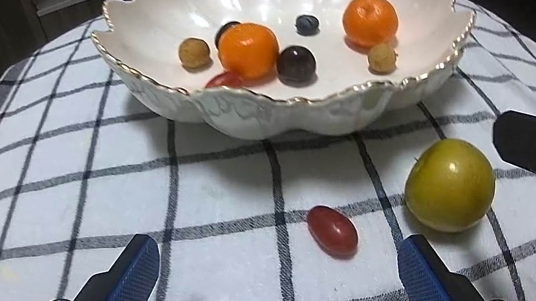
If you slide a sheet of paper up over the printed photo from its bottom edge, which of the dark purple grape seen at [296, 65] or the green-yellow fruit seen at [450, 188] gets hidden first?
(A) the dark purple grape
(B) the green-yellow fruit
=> (B) the green-yellow fruit
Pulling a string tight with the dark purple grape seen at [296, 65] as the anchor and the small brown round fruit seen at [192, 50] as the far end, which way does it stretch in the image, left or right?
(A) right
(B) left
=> (B) left
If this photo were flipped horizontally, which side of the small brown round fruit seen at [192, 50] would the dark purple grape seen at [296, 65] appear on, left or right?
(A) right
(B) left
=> (B) left
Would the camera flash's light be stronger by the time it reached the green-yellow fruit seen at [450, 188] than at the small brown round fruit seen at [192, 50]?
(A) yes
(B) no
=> (A) yes
